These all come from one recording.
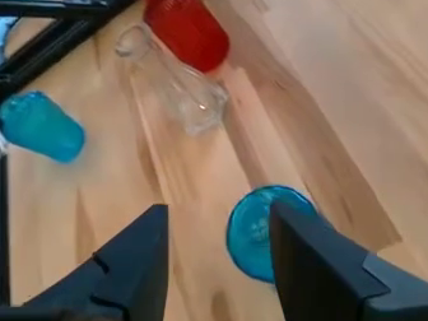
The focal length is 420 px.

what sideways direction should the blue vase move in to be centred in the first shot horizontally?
right
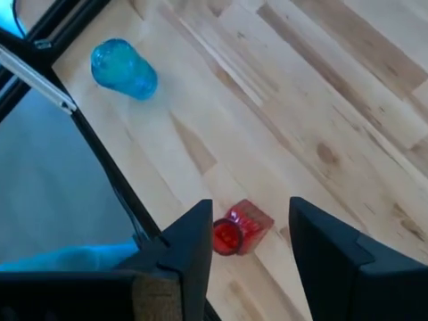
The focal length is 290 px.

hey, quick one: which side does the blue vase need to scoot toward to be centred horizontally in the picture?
right
